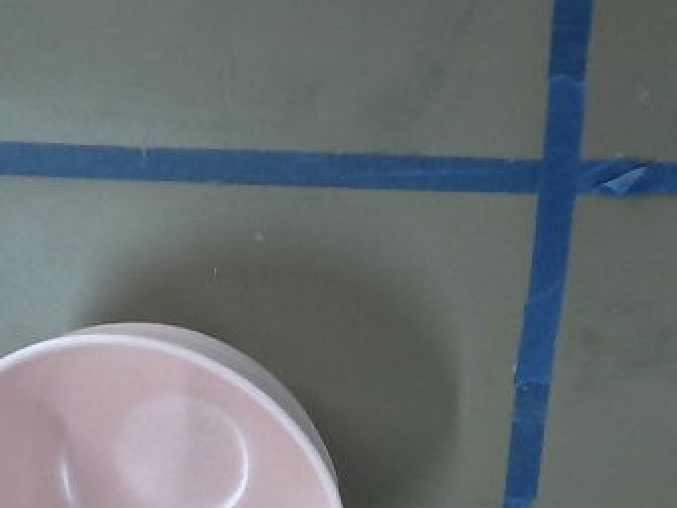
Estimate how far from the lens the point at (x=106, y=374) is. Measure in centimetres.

27.4 cm

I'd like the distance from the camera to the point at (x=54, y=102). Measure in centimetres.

26.6 cm

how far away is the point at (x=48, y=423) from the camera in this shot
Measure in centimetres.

27.4 cm

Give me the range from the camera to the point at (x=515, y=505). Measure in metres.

0.285 m

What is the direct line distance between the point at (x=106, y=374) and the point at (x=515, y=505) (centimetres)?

13.3 cm

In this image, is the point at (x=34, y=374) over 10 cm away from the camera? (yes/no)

yes

